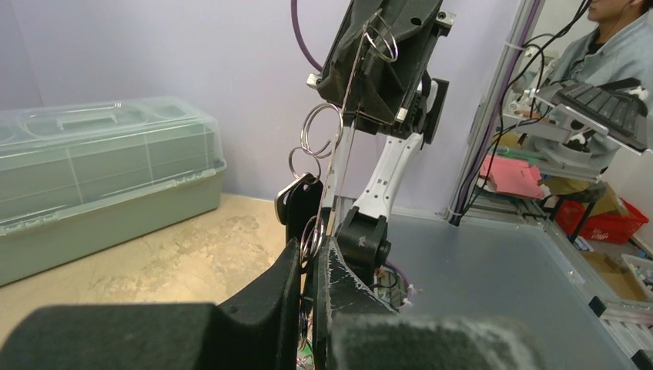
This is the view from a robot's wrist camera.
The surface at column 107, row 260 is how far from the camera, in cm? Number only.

57.6

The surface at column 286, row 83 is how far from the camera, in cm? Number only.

72.3

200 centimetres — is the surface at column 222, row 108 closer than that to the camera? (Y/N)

Y

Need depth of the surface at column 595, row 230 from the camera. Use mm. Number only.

2198

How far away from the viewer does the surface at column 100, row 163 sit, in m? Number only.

0.519

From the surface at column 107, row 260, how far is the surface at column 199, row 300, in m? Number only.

0.195

